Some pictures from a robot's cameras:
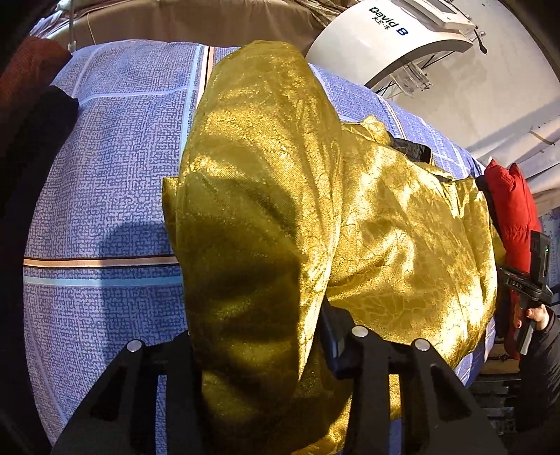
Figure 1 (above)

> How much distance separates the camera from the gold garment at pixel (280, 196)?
72 millimetres
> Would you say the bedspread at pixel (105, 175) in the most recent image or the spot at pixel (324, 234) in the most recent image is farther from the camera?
the bedspread at pixel (105, 175) in the most recent image
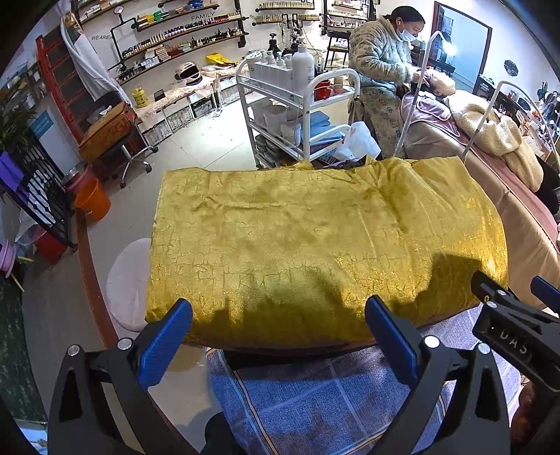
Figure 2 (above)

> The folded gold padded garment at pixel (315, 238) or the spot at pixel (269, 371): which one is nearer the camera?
the folded gold padded garment at pixel (315, 238)
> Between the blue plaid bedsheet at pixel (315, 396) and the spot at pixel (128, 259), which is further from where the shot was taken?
the spot at pixel (128, 259)
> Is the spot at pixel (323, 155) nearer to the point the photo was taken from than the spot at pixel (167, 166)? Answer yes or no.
yes
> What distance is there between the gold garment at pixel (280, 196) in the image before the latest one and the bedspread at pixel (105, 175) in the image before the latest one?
148 millimetres
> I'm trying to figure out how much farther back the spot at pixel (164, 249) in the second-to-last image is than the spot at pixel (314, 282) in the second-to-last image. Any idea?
56 millimetres
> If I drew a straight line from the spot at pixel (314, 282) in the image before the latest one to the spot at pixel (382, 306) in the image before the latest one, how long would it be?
83 millimetres
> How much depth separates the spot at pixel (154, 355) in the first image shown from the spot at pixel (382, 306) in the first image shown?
62 millimetres
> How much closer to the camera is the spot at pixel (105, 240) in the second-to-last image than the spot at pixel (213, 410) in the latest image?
662 millimetres
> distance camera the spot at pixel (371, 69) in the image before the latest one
598 millimetres
